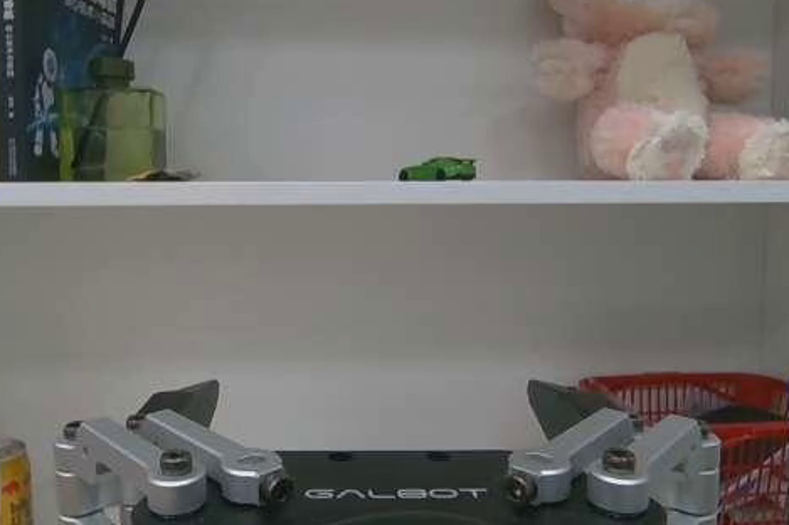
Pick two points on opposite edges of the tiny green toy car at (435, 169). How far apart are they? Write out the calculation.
True span ≈ 7.3 cm
Endpoints: (402, 169), (475, 169)
Span in pixels = 475 - 402 = 73 px
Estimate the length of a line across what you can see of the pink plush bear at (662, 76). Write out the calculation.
True span ≈ 18.3 cm
Endpoints: (579, 142), (711, 39)
Span in pixels = √((711 - 579)² + (142 - 39)²) = 167 px
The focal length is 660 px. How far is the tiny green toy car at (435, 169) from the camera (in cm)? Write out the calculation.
Depth = focal length × true span / span in pixels = 660 × 7.3 / 73 = 66.0 cm
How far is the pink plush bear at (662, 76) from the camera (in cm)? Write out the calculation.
Depth = focal length × true span / span in pixels = 660 × 18.3 / 167 = 72.3 cm
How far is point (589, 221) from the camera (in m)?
0.793
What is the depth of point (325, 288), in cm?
77.5
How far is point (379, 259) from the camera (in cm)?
77.7
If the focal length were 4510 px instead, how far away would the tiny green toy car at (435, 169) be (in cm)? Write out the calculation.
Depth = focal length × true span / span in pixels = 4510 × 7.3 / 73 = 451.0 cm
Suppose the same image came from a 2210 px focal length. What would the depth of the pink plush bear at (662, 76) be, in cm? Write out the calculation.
Depth = focal length × true span / span in pixels = 2210 × 18.3 / 167 = 242.2 cm
